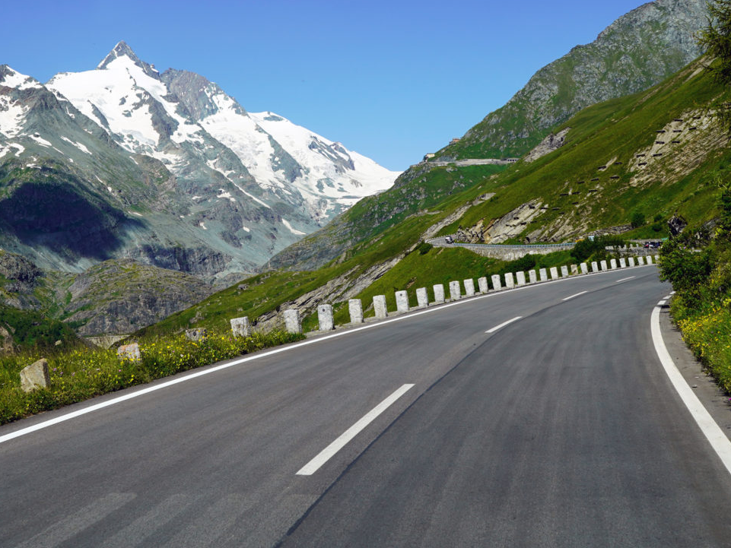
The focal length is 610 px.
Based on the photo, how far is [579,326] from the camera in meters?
15.5

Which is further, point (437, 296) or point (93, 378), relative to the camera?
point (437, 296)

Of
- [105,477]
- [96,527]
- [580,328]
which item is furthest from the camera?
[580,328]

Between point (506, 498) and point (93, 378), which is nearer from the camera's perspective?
point (506, 498)

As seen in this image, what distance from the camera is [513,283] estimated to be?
1537 inches

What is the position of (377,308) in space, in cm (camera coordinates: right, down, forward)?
(41, 119, 2113)

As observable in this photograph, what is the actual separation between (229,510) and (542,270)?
40.7 m

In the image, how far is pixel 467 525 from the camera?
13.6 feet

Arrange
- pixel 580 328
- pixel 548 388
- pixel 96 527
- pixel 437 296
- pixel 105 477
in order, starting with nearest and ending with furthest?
1. pixel 96 527
2. pixel 105 477
3. pixel 548 388
4. pixel 580 328
5. pixel 437 296

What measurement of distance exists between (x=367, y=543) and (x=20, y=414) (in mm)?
5747

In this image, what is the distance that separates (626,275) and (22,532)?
1558 inches

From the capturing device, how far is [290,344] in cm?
1418

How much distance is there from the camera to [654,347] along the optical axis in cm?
1195

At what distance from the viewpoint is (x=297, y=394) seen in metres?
8.21

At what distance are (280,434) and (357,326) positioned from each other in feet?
39.4

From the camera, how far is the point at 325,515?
426 cm

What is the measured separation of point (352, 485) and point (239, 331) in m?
9.34

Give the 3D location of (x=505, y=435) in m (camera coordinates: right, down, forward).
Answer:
(1.41, 1.64, 6.23)

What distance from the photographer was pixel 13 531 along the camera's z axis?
4.05 meters

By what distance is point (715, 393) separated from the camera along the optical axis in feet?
26.7

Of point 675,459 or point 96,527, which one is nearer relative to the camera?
point 96,527

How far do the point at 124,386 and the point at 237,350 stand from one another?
3.25m

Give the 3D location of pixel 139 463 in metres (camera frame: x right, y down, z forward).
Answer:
(-2.06, 1.73, 5.44)
